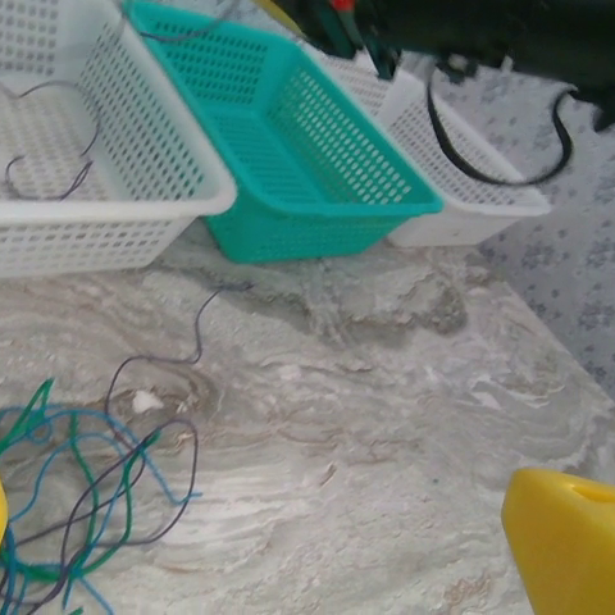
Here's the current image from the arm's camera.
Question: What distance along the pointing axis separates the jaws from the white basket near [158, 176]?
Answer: 37.9 cm.

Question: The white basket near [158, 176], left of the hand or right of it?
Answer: Left.

